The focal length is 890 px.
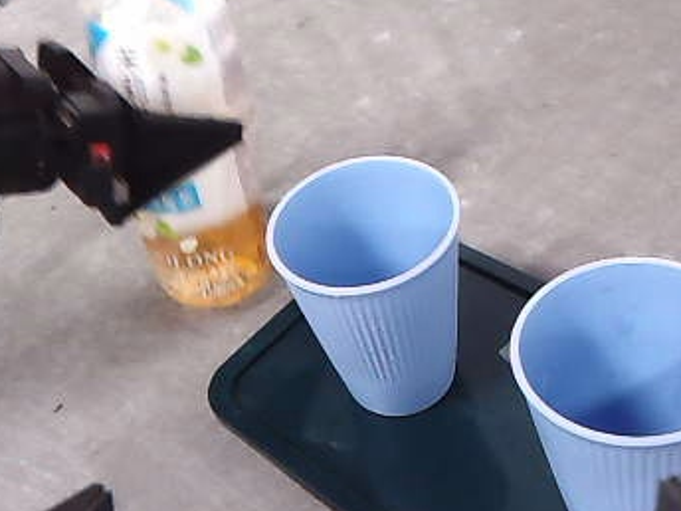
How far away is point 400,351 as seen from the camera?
392 mm

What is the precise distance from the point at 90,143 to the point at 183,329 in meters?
0.148

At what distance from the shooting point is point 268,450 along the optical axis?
43.9 centimetres

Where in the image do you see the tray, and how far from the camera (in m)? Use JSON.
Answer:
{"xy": [331, 440], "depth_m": 0.436}

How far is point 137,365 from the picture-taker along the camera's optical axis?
507 mm

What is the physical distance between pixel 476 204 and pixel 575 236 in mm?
66

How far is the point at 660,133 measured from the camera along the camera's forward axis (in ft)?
1.779

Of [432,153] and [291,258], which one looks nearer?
[291,258]

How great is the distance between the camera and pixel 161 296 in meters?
0.543

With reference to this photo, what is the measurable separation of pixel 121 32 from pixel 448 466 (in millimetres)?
246

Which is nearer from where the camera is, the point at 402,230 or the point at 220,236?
the point at 402,230

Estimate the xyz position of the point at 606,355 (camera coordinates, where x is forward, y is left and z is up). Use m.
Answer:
(0.359, -0.109, -0.041)

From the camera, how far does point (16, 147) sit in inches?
15.46

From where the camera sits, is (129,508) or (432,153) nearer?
(129,508)

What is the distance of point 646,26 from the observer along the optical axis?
2.038ft

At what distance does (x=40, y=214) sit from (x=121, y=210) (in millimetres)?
220

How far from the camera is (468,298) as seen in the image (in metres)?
0.481

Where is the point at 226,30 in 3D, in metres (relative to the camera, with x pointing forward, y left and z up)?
(0.433, 0.054, 0.106)

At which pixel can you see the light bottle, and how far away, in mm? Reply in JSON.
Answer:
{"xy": [175, 84], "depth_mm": 419}
